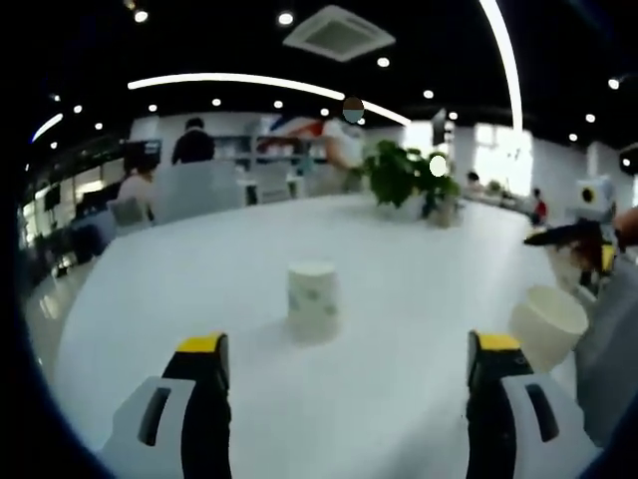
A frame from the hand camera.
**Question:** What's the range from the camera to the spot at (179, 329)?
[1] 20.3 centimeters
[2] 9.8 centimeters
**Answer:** 1

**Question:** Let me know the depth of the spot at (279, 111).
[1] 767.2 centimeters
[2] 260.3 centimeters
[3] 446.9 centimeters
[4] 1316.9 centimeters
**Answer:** 3

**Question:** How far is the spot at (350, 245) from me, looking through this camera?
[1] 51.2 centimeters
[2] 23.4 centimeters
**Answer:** 1

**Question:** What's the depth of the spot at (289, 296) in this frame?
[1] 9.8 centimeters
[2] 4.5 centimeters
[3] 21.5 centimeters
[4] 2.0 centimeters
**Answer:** 3

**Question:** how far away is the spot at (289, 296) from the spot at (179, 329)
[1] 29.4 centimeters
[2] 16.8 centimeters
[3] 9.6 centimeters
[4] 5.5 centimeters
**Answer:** 2

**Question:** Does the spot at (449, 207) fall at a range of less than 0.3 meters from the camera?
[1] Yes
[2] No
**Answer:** 2

